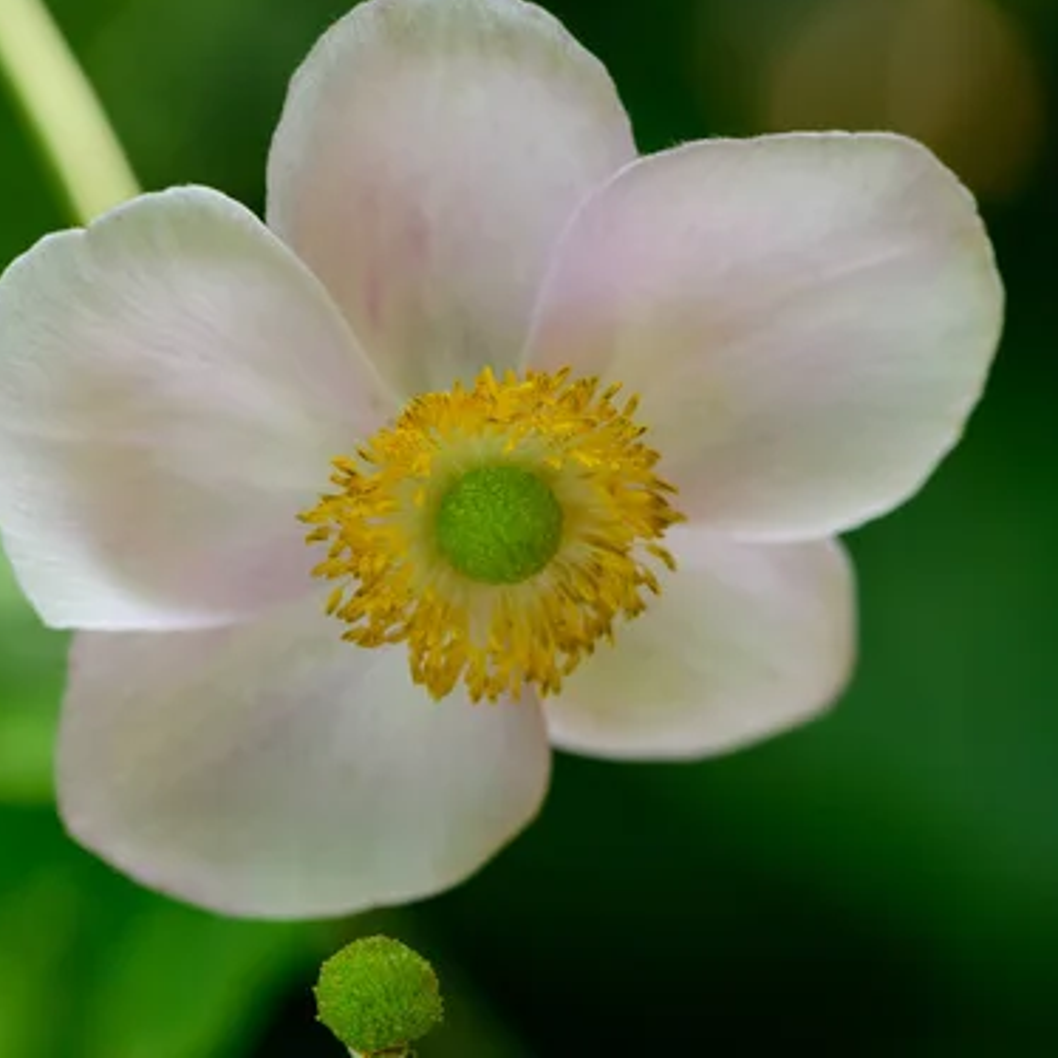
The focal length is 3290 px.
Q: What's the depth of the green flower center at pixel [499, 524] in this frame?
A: around 16.7 centimeters
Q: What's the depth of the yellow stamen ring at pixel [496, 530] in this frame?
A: around 16.7 centimeters
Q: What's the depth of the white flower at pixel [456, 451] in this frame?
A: around 16.7 centimeters
